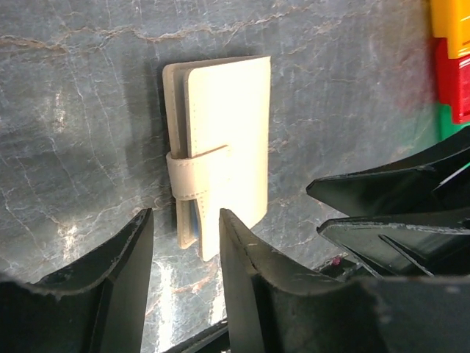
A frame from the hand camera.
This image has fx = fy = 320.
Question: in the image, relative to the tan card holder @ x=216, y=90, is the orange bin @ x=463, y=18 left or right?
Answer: Right.

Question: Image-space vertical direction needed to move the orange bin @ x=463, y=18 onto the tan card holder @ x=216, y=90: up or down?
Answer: Down.

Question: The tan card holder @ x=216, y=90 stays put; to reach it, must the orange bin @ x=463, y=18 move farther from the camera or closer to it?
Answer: Closer.

